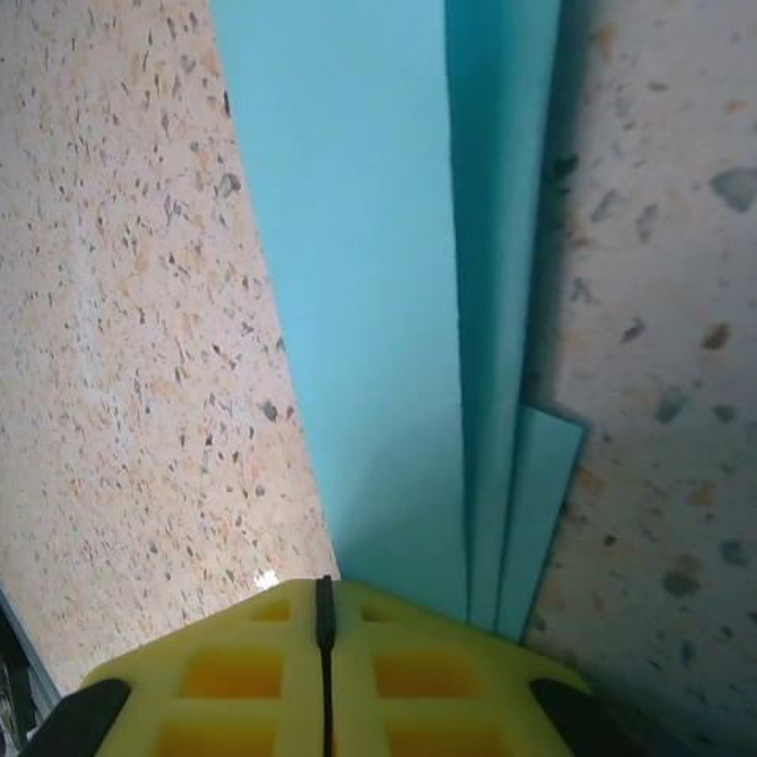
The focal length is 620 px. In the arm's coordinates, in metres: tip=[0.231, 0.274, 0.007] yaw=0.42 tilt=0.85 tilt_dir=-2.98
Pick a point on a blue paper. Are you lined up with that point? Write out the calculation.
Blue paper: pixel (336, 79)
Where the gripper would land if lowered vertically: (349, 602)
Error right in the picture ≈ 0.006 m, ignoring height (the point only appears left of the landing spot because of the viewpoint)
Error up in the picture ≈ 0.072 m
Picture right, in the arm's axes = (cos(yaw), sin(yaw)) = (cos(0.42), sin(0.42)) = (0.913, 0.408)
Picture up, in the arm's axes = (-sin(yaw), cos(yaw)) = (-0.408, 0.913)
Move = error right * picture right + error up * picture up = 0.006 * (0.913, 0.408) + 0.072 * (-0.408, 0.913) = (-0.024, 0.068) m
Goal = tip + move = (0.231, 0.274) + (-0.024, 0.068) = (0.207, 0.342) m
Distance to move = sqrt((-0.024)^2 + 0.068^2) = 0.072 m
Lined up (within 0.02 m)? 0.072 >= 0.02, so no
